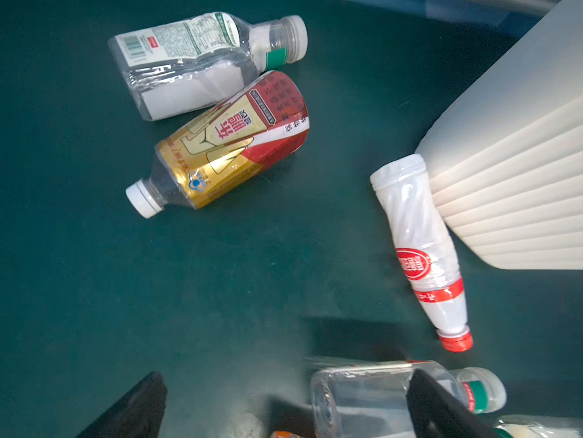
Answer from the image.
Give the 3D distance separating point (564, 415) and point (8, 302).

approx. 642 mm

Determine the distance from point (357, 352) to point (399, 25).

approx. 420 mm

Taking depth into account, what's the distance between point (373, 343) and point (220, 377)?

approx. 171 mm

